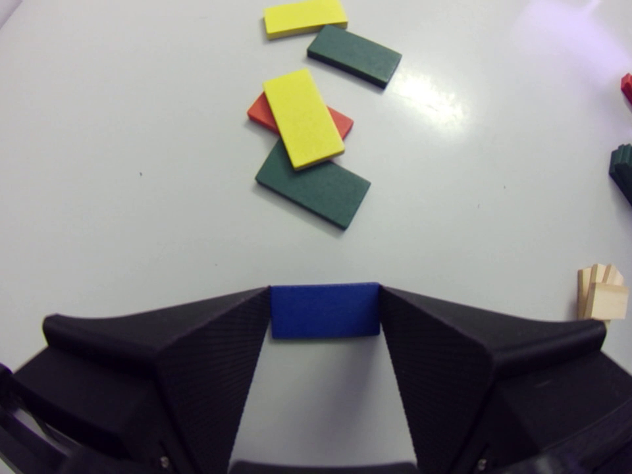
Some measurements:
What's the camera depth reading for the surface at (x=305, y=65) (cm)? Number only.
12.5

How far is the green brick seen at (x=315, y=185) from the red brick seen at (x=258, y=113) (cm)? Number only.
4.0

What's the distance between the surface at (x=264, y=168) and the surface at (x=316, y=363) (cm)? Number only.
8.1

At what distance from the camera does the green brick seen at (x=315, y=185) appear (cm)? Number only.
11.5

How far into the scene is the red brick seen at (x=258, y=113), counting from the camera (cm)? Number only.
11.7

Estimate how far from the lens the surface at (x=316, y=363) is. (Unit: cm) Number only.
11.4

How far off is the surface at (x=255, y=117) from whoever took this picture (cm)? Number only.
11.7

